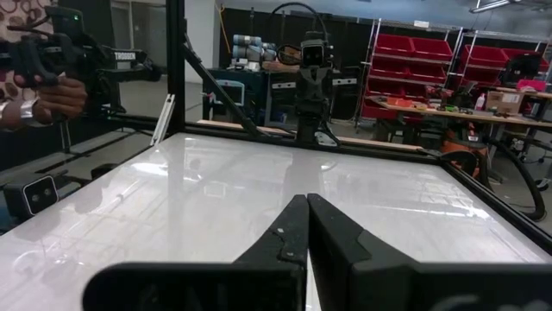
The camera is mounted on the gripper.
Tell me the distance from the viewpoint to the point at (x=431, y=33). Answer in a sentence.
It's about 3.53 meters away.

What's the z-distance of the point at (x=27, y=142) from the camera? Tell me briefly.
Around 2.63 meters.

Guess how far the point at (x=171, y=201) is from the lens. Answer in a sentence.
The point at (x=171, y=201) sits about 0.44 meters away.

